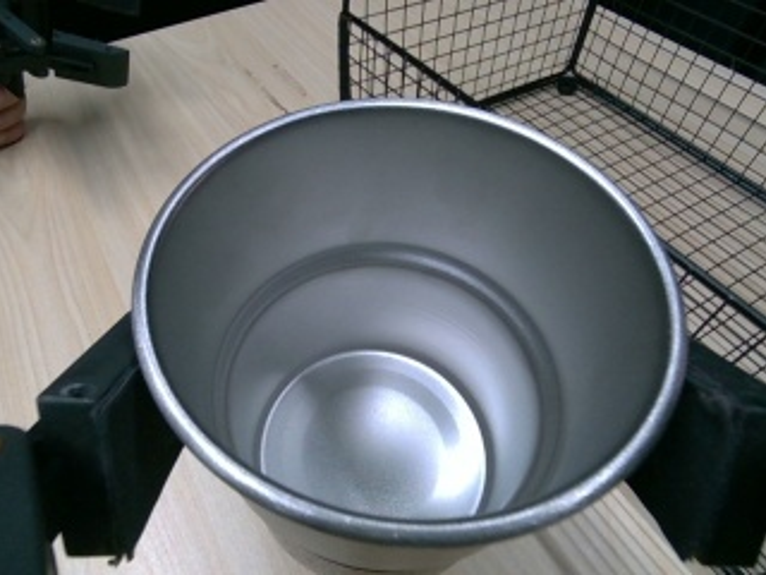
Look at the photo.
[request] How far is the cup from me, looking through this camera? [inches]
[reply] Roughly 5.0 inches
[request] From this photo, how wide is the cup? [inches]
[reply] Roughly 2.6 inches
